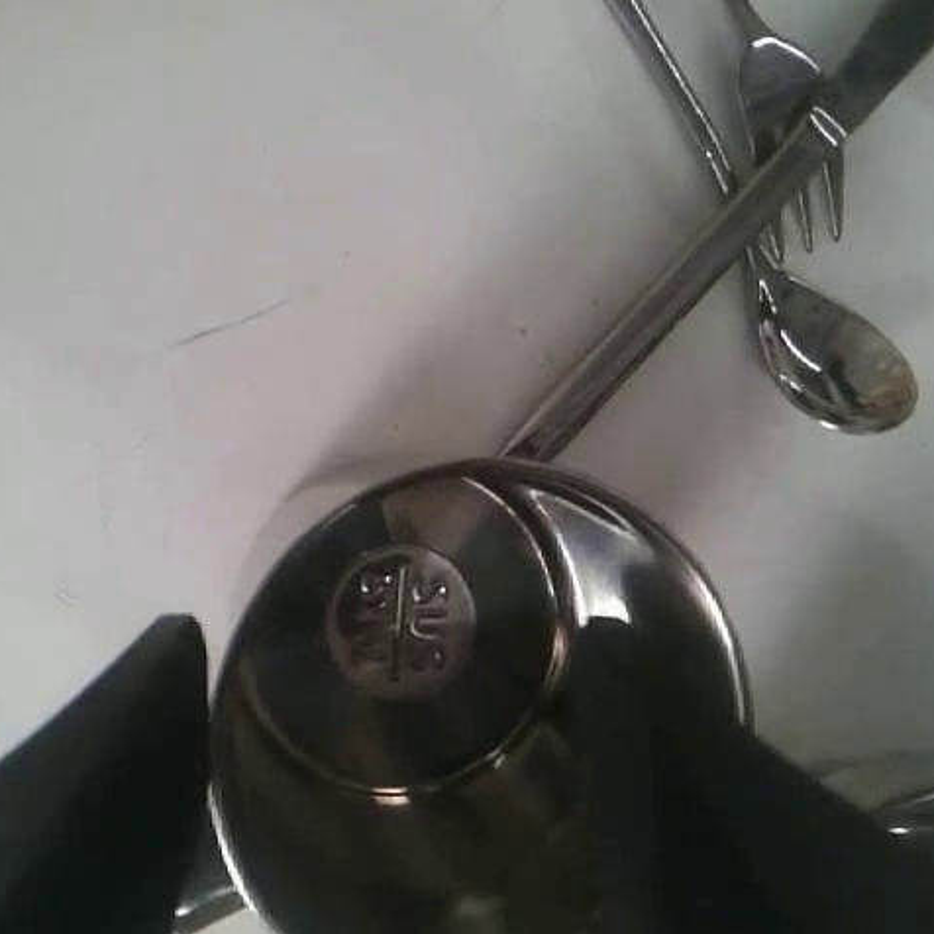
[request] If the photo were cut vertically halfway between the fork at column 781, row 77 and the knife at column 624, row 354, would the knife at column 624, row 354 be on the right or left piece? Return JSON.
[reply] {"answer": "left"}
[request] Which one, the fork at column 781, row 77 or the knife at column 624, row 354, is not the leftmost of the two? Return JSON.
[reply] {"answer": "the fork"}
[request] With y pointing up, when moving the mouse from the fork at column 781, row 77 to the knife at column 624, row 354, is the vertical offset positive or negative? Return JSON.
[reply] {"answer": "negative"}
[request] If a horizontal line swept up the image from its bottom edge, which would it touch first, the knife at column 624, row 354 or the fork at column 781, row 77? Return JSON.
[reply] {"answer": "the knife"}
